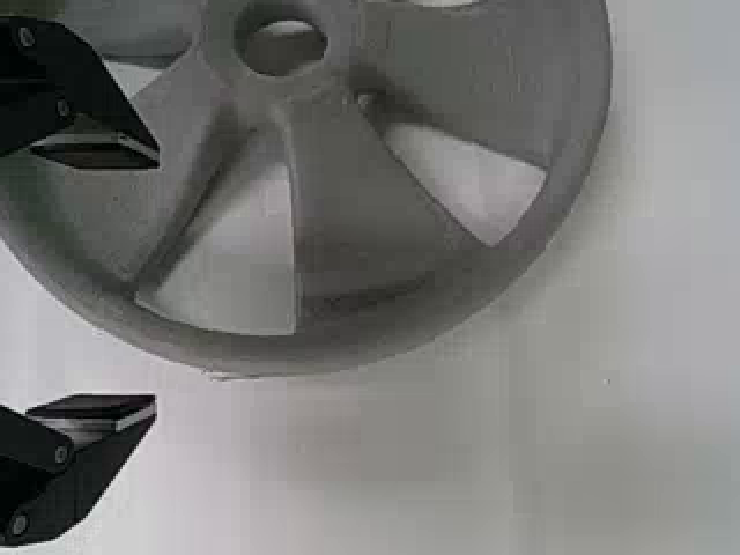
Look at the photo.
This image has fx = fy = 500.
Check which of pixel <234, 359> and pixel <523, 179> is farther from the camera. pixel <523, 179>
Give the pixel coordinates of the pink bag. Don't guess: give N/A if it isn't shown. N/A
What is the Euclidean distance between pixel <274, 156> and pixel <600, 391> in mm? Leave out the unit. 193
